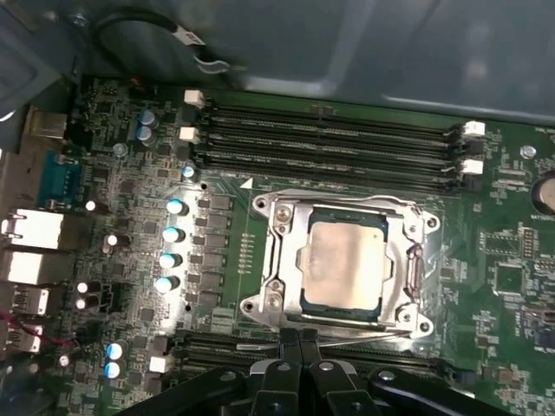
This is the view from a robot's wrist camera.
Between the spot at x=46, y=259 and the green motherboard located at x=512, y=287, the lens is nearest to the spot at x=46, y=259.
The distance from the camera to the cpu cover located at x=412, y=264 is 18.0 cm.
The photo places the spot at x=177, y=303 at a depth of 18.3 cm.
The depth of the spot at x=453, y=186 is 18.1 cm.
